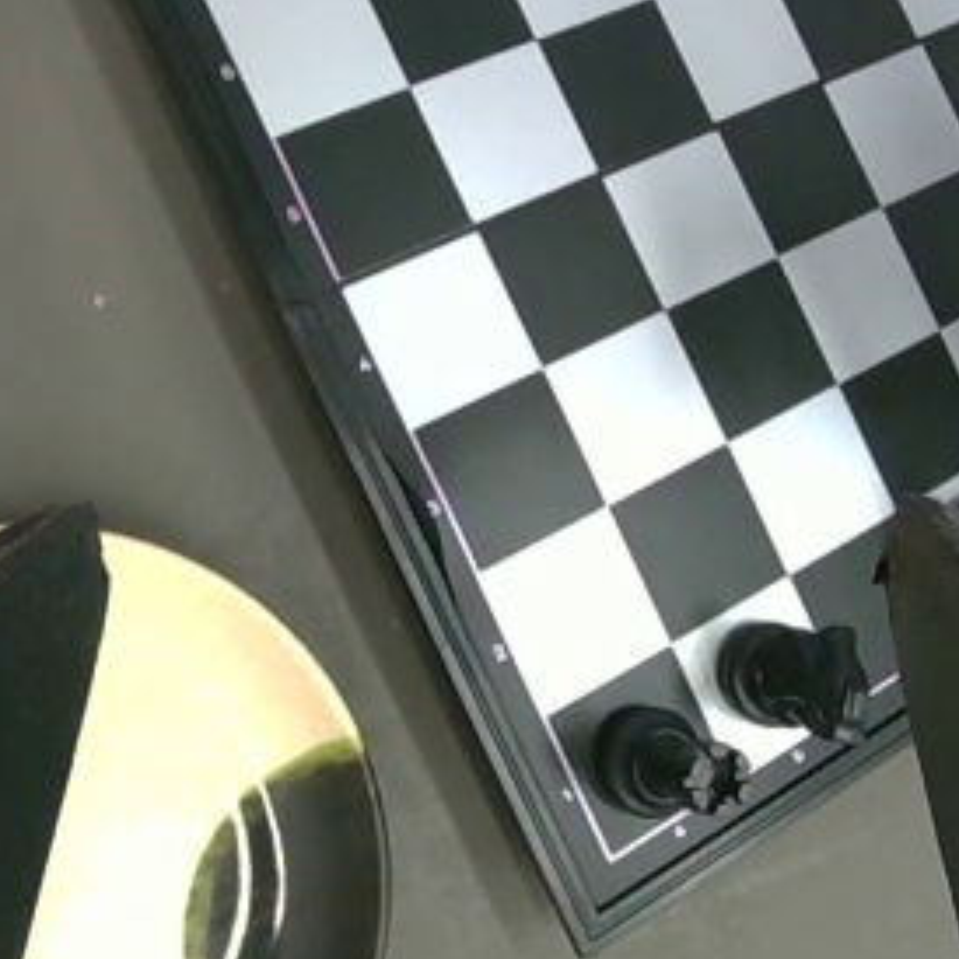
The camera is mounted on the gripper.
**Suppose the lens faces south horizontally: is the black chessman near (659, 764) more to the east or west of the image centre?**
west

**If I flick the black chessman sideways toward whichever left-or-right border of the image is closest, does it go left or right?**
right

